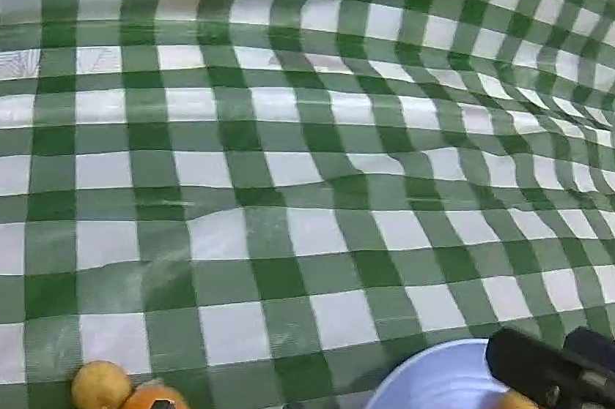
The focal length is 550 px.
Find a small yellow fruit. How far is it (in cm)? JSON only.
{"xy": [101, 387], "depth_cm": 23.0}
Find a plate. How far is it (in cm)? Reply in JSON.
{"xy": [423, 407], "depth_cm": 26.4}
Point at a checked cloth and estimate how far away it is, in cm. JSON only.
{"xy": [252, 99], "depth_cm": 36.6}
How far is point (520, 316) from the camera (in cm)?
31.5
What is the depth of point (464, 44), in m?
0.458
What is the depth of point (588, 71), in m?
0.490
